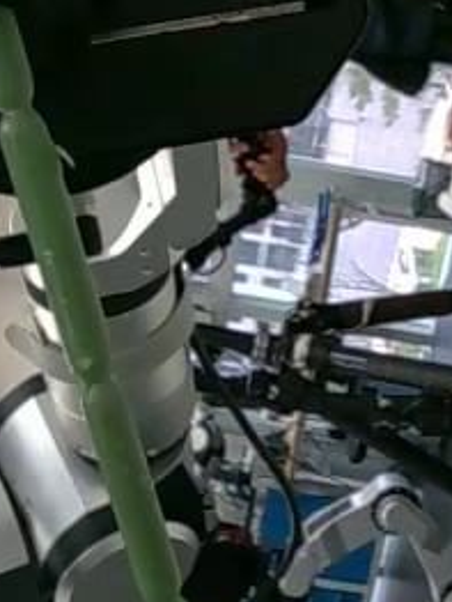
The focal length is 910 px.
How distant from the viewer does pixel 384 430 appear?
1340 mm

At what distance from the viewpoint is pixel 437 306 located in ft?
4.645

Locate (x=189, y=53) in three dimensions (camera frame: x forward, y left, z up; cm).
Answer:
(15.8, 0.6, 4.3)

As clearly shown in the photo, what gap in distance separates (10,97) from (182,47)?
0.045 m

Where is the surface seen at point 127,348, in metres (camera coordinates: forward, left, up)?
(0.409, 0.044, -0.021)

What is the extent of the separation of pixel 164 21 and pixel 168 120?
1.7 cm

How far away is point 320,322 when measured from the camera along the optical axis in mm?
1426

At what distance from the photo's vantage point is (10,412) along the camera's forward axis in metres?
0.502

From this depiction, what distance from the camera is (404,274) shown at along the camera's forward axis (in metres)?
4.901

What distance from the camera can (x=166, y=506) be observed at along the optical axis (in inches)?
18.25

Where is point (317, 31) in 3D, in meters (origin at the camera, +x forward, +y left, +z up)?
(0.160, -0.016, 0.047)

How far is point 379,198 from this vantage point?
4809mm

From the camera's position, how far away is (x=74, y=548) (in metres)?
0.434

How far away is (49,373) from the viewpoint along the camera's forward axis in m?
0.420
